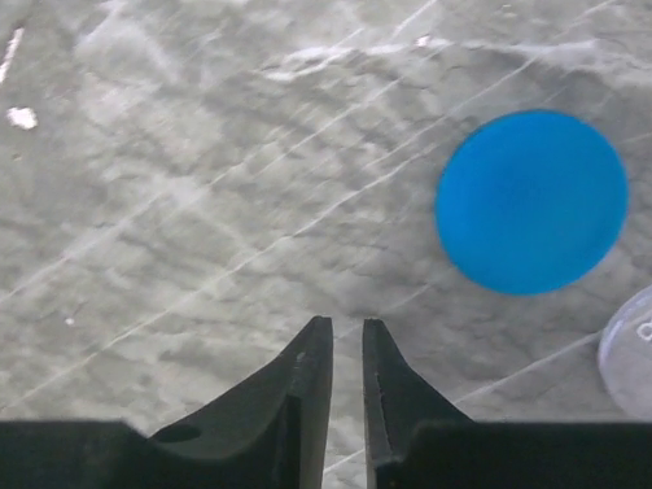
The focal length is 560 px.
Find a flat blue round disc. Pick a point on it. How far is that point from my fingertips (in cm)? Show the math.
Where the fingertips would meet: at (344, 330), depth: about 14.9 cm
Flat blue round disc: at (532, 201), depth: about 14.9 cm
Forward = object depth - fingertip depth = 14.9 - 14.9 = 0.0 cm
Right of the fingertips: about 4.9 cm
Down from the fingertips: about -3.4 cm
Distance = sqrt(forward^2 + right^2 + down^2) = sqrt(0.0^2 + 4.9^2 + (-3.4)^2) = 6.0 cm
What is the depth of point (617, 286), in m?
0.162
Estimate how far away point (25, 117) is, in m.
0.147
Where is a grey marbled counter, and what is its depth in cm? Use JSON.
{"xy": [131, 145], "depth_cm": 14.9}
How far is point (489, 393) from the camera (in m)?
0.177
